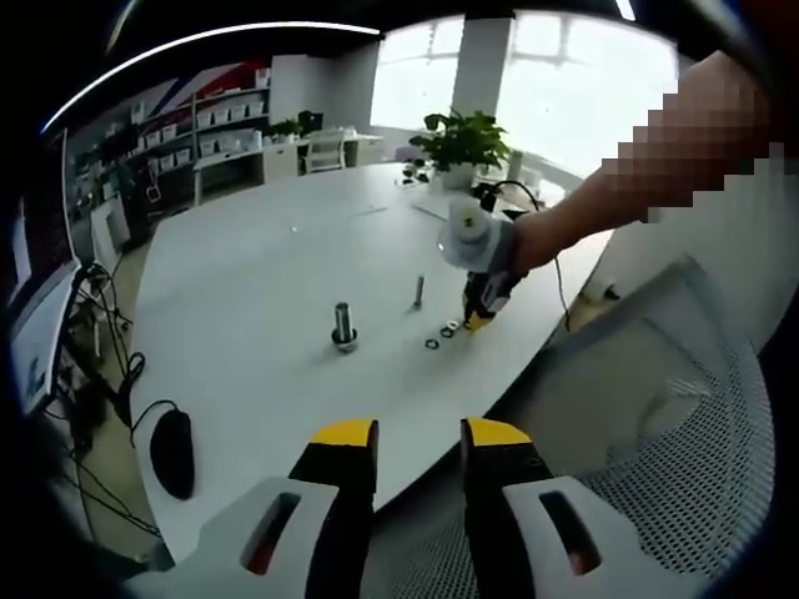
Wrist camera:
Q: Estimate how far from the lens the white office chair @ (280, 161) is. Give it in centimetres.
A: 278.4 cm.
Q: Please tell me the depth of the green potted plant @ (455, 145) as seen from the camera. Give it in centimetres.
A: 94.9 cm.
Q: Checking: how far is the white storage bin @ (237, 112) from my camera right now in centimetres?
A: 363.3 cm.
